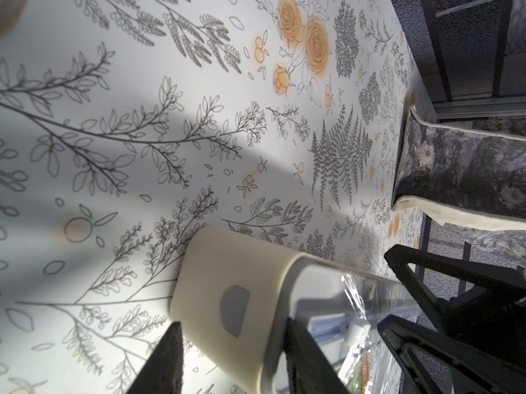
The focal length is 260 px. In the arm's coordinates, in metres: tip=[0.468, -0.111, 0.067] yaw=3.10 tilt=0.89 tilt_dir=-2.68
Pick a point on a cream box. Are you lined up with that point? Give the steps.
Cream box: at (230, 315)
Going straight down, the gripper lands at: (161, 290)
Error right in the image ≈ 0.007 m
Error up in the image ≈ 0.000 m
Image right, in the arm's axes = (cos(yaw), sin(yaw)) = (cos(3.10), sin(3.10)) = (-0.999, 0.042)
Image up, in the arm's axes = (-sin(yaw), cos(yaw)) = (-0.042, -0.999)
Move = error right × image right + error up × image up = 0.007 × (-0.999, 0.042) + 0.000 × (-0.042, -0.999) = (-0.007, 0.000) m
Goal = tip + move = (0.468, -0.111) + (-0.007, 0.000) = (0.461, -0.111) m
Length of the move = √((-0.007)² + 0.000²) = 0.007 m
Lined up (within 0.02 m)? 0.007 < 0.02, so yes
